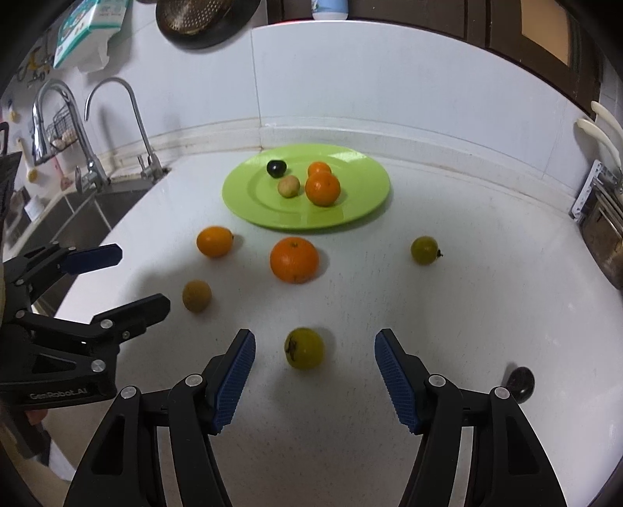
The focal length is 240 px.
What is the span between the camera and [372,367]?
6.28 inches

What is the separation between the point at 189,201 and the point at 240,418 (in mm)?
295

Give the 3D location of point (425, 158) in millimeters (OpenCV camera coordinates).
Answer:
(194, -191, 358)

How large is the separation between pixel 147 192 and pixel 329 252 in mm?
362

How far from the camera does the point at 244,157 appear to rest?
1.289 feet

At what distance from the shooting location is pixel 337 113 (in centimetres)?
34.9

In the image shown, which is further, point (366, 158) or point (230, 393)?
point (366, 158)

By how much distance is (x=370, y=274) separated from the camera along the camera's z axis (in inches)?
8.44

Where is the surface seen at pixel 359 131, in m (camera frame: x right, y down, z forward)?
(0.077, -0.231, 0.355)

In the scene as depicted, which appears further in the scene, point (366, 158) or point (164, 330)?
point (366, 158)

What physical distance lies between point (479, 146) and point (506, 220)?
6.05 inches

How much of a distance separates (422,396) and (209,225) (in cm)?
27.7

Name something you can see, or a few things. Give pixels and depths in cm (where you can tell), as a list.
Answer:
- black fruit (521, 383)
- tap (138, 117): 29.3 cm
- sink (90, 210)

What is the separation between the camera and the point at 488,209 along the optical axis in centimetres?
28.6

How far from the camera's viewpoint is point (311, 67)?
0.950 feet

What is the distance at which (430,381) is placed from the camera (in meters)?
0.071

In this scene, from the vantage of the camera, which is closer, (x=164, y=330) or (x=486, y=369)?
(x=486, y=369)

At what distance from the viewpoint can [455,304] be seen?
18.9cm
